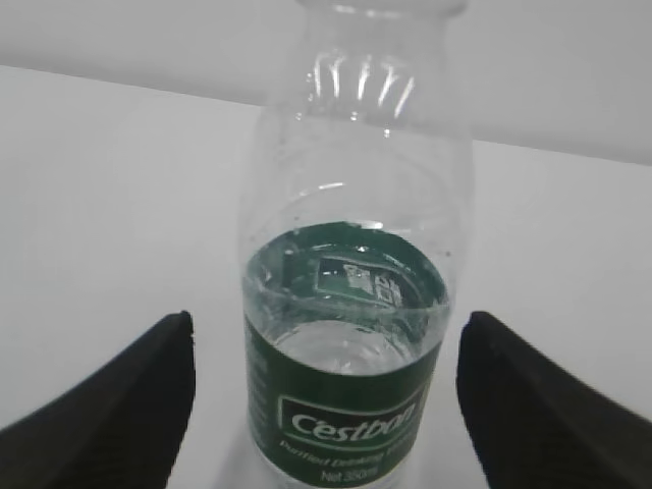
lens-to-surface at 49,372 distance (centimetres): 22
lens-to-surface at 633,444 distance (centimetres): 7
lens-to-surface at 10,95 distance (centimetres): 44
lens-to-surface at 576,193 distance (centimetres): 35
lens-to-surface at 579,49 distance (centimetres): 36
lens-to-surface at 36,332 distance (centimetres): 23
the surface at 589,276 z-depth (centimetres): 28
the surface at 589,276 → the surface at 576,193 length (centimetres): 9
